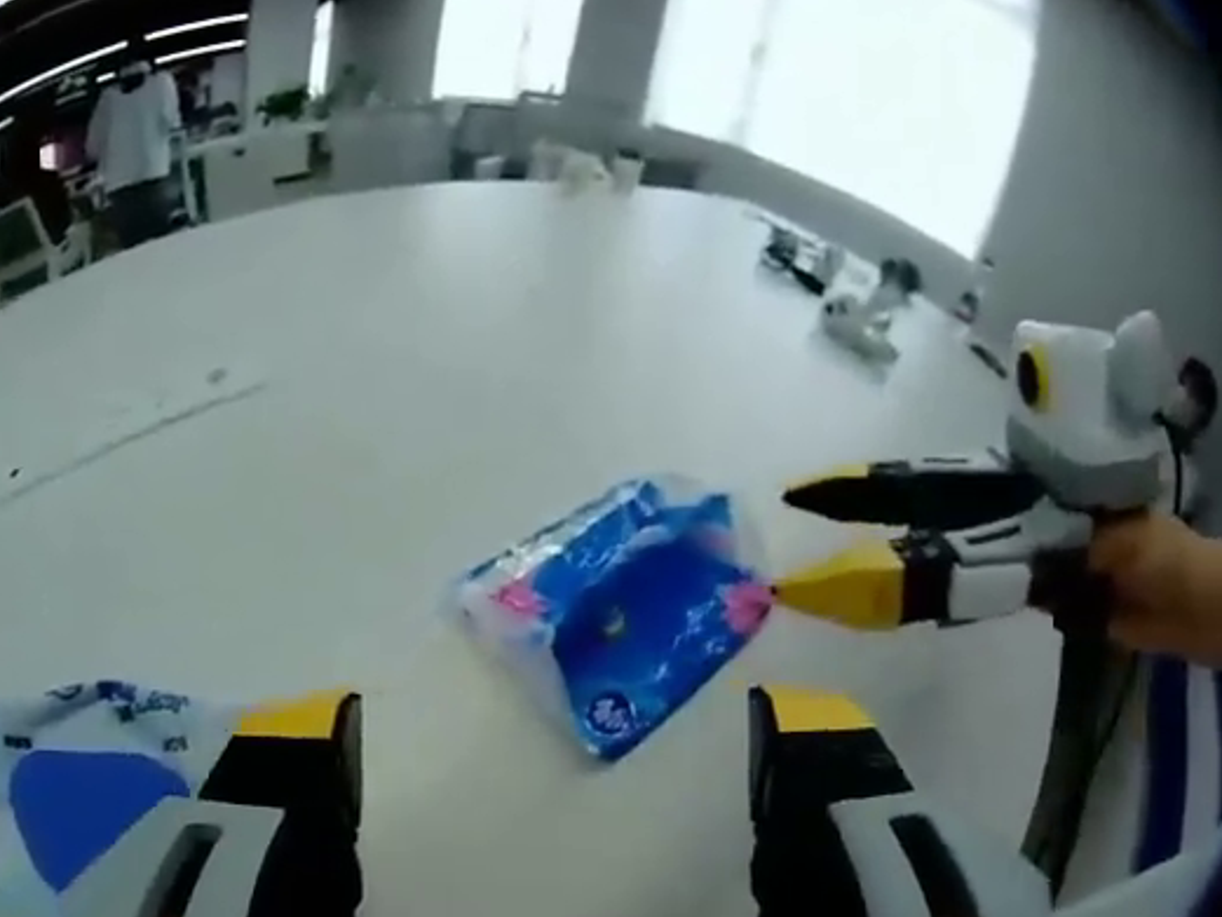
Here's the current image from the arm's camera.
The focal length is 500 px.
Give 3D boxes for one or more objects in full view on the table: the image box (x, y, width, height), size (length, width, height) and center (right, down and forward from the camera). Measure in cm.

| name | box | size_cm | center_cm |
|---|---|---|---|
| blue plastic package | [455, 476, 317, 284] | [16.4, 10.9, 4.1] | [2.1, 5.3, 23.1] |

